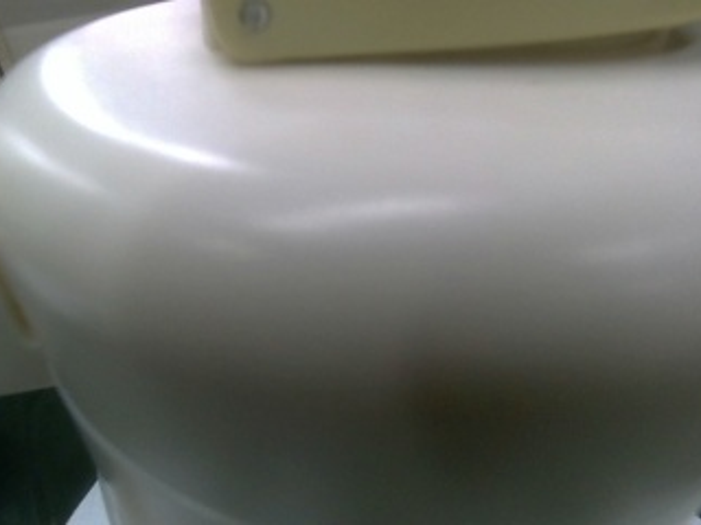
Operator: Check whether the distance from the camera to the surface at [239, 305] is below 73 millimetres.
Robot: yep
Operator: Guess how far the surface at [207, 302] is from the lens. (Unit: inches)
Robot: approx. 2.0 inches
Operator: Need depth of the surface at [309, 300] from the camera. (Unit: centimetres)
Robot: approx. 5.1 centimetres
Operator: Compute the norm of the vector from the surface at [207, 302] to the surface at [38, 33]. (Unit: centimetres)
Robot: approx. 137.3 centimetres
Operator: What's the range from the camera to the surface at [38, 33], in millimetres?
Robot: approx. 1073 millimetres
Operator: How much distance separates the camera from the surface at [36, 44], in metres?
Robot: approx. 1.080 metres
